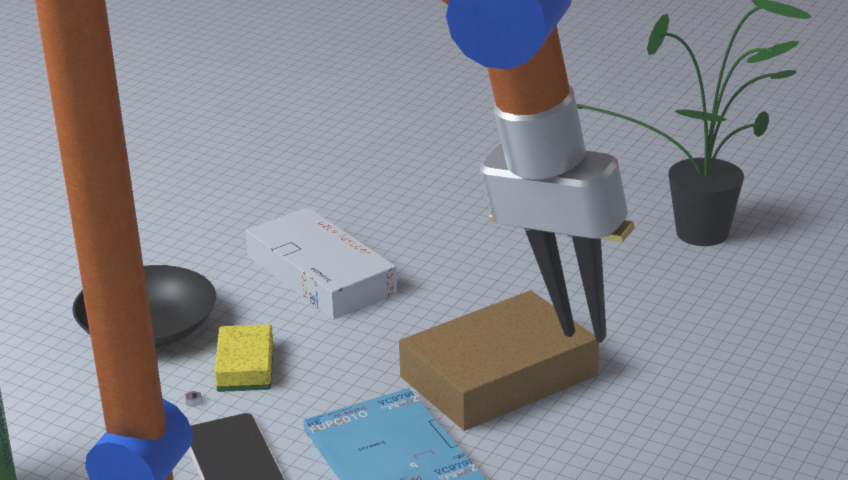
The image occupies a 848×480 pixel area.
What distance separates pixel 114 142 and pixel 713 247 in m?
0.95

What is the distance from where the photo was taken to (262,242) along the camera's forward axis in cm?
200.2

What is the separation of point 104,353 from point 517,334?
0.56 metres

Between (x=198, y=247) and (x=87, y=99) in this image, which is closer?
(x=87, y=99)

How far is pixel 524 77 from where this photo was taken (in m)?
1.09

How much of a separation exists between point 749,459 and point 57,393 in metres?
0.72

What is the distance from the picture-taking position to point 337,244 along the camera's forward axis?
1.99m

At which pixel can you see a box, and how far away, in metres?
(497,359), 1.757 metres

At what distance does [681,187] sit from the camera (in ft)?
6.57

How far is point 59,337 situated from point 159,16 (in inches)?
36.46

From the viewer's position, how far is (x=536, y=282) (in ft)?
6.49

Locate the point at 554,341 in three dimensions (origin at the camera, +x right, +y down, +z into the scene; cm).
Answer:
(13.6, 10.5, 178.3)

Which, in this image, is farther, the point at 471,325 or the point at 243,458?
the point at 471,325

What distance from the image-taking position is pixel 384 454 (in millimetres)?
1679

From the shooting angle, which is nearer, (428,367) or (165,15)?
(428,367)

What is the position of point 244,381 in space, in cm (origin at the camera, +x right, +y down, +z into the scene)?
(-18.8, 14.8, 179.7)

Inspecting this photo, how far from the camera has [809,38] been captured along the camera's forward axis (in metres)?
2.57

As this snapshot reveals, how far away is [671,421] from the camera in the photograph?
1.74 m
